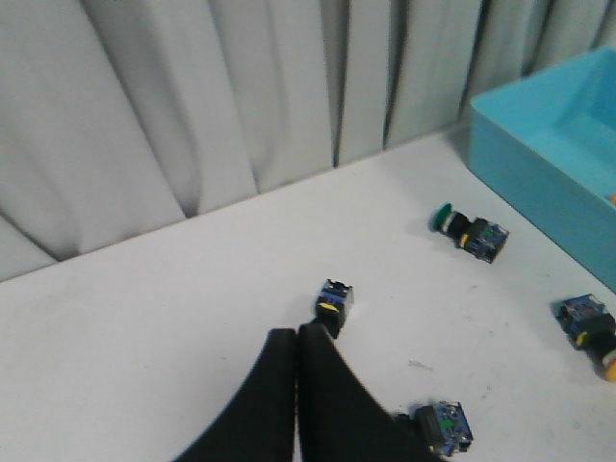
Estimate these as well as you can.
How much distance lies between the surface at (342, 379) and the surface at (548, 168), point to point?
20.0 inches.

How much distance lies between the surface at (468, 53) and the surface at (599, 270), point to point?
11.4 inches.

How much distance lies between the surface at (249, 275) and the surface at (543, 447), point to point?
13.3 inches.

The surface at (348, 428) closer than the surface at (468, 53)?
Yes.

Could you estimate how far the surface at (548, 168) is from the camera?
20.2 inches.

